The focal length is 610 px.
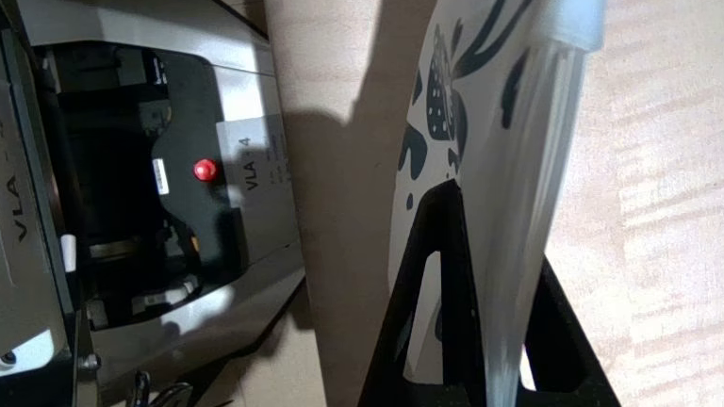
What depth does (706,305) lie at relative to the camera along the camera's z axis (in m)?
0.250

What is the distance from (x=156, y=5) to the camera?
2.292 ft

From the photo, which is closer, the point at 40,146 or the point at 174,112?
the point at 40,146

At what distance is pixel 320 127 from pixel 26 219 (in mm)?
173

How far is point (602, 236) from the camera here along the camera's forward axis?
0.801 ft

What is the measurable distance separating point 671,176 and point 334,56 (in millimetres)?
147

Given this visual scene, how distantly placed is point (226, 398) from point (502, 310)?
3.172 ft

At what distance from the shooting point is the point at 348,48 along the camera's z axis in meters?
0.233

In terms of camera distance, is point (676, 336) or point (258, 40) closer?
point (676, 336)

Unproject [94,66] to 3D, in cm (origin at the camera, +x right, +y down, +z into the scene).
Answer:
(-30.0, -15.5, 71.9)

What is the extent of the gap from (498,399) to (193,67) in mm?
690

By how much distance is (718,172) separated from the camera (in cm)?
24.8

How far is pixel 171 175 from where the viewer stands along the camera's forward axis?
0.715 meters

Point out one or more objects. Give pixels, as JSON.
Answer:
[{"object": "bag", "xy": [506, 165]}]

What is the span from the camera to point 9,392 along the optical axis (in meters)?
0.320

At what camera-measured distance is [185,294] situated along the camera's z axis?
0.798m

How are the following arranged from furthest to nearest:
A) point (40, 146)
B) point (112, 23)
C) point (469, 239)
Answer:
1. point (112, 23)
2. point (40, 146)
3. point (469, 239)

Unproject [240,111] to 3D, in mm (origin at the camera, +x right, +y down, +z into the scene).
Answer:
(-136, -105, 713)
